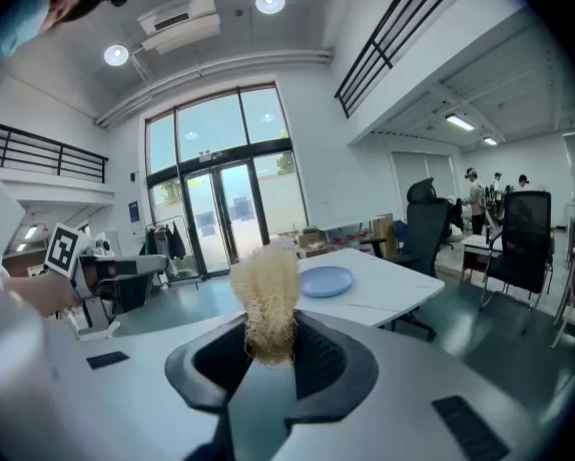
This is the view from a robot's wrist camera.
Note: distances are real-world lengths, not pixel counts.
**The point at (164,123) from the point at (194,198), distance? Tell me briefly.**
About 8 feet apart.

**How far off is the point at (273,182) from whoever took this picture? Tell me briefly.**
It's about 11 feet away.

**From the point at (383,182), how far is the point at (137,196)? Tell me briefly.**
It comes to 18 feet.

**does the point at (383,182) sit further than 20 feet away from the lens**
No.

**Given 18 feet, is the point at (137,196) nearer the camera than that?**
Yes.

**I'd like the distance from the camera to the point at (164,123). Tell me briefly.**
Its depth is about 9 feet.

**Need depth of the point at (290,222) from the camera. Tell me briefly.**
11 feet, roughly.

